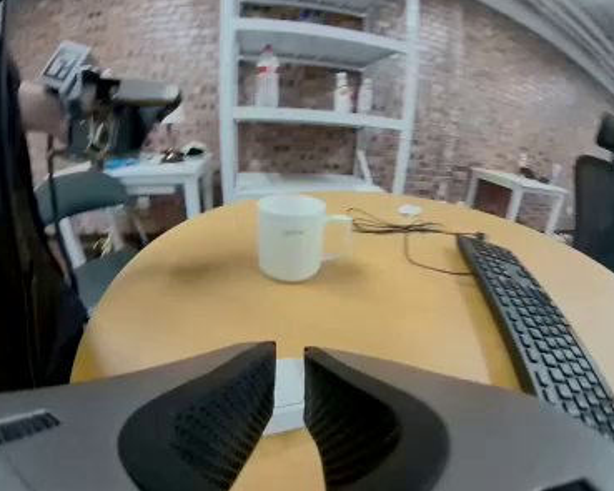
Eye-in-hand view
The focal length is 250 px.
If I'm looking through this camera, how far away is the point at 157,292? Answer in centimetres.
It's 28 centimetres away.
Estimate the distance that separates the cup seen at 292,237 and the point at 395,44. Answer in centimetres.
My estimate is 130 centimetres.
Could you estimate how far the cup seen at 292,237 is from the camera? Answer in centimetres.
Depth: 29 centimetres.
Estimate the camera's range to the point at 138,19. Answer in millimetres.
The point at 138,19 sits about 1122 millimetres away.
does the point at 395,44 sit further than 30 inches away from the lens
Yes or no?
yes
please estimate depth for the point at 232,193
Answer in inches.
Depth: 45 inches.
